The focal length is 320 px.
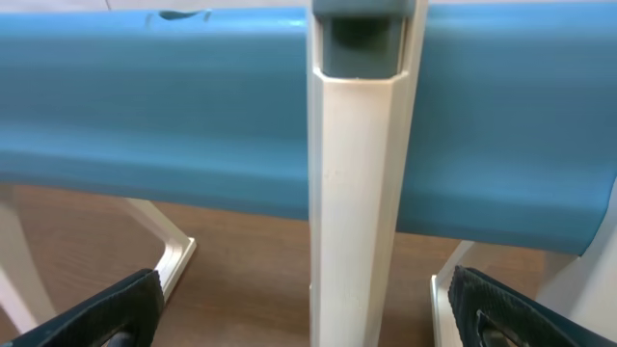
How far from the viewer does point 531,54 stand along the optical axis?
8.3 centimetres

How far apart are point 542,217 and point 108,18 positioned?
155 millimetres

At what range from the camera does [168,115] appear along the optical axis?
11.7 cm

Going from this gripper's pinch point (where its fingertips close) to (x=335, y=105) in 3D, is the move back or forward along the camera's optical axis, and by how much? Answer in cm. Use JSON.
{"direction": "back", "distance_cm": 2.8}

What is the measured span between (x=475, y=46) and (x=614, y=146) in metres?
0.049

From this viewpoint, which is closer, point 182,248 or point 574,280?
point 574,280

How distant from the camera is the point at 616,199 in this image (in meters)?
0.092

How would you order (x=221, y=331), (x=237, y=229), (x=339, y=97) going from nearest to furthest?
(x=339, y=97)
(x=221, y=331)
(x=237, y=229)

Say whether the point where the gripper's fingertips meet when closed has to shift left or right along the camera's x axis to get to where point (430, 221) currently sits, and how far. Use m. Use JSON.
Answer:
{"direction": "right", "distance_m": 0.044}

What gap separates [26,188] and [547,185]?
641 mm

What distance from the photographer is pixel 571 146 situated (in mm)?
93

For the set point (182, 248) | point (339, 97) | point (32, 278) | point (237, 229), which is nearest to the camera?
point (339, 97)

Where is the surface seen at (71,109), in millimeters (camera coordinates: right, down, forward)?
(-94, -26, 125)

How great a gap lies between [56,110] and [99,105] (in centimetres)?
2.4

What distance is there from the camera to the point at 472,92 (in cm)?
9.1

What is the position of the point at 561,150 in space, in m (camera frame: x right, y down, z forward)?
(0.077, -0.007, 0.095)

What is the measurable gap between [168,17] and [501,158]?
11.4 centimetres

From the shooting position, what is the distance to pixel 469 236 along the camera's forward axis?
112 mm

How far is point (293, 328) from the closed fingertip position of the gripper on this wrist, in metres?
0.232

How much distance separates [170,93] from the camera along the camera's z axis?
0.111 metres

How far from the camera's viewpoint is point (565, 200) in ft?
0.321

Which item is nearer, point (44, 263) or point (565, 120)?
point (565, 120)

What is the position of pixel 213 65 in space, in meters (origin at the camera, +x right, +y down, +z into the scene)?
(-0.030, -0.035, 0.101)

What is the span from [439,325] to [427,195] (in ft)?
0.737

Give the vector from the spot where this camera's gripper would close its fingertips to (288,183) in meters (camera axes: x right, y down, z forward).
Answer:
(-0.007, -0.027, 0.019)

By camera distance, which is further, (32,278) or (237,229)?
(237,229)

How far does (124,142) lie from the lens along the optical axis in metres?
0.130
